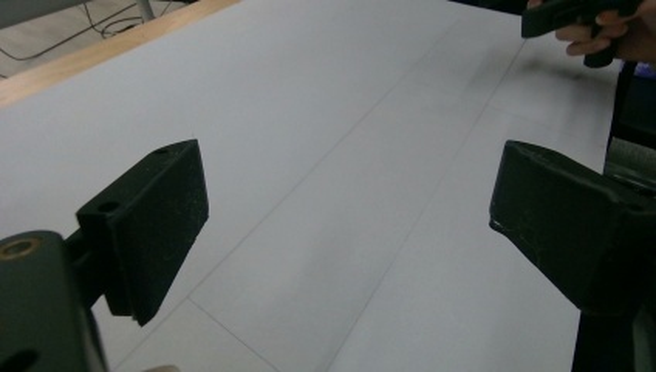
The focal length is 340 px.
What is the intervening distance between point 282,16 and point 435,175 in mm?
345

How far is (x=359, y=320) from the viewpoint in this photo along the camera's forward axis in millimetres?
193

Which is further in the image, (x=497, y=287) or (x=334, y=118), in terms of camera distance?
(x=334, y=118)

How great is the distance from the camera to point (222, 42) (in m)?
0.419

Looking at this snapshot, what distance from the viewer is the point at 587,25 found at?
12.28 inches

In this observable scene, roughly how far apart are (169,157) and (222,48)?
37.5 cm

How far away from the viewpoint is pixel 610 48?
332 mm

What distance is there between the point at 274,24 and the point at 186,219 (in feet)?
1.447

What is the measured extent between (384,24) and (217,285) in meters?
0.416

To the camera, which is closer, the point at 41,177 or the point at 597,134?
the point at 41,177

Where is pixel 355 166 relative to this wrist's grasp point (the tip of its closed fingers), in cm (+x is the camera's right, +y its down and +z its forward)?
(1.8, -1.1, 17.0)

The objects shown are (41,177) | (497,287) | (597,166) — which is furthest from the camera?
(597,166)

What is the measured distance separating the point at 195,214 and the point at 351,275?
0.141m

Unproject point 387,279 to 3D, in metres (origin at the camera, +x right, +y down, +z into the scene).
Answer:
(0.037, 0.059, 0.210)

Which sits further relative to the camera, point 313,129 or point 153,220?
point 313,129

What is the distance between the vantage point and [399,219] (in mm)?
242

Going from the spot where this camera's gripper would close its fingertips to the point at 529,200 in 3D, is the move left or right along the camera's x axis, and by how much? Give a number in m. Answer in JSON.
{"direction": "right", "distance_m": 0.046}

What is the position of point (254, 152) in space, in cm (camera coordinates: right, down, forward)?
(-6.2, -2.8, 28.6)

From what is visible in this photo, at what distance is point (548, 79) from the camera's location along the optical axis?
1.233 feet

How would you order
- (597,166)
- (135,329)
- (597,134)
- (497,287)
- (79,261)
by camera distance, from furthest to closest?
1. (597,134)
2. (597,166)
3. (497,287)
4. (135,329)
5. (79,261)

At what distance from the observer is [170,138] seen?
0.296m

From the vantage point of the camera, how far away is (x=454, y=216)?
9.65 inches

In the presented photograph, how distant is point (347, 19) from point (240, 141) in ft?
0.944

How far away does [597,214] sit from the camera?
0.218 ft

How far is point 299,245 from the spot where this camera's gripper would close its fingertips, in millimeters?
128

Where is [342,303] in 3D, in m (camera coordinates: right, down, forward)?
(0.009, 0.069, 0.199)

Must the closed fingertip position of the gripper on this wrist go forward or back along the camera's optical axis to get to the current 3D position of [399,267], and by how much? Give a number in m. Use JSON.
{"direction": "forward", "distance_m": 0.109}
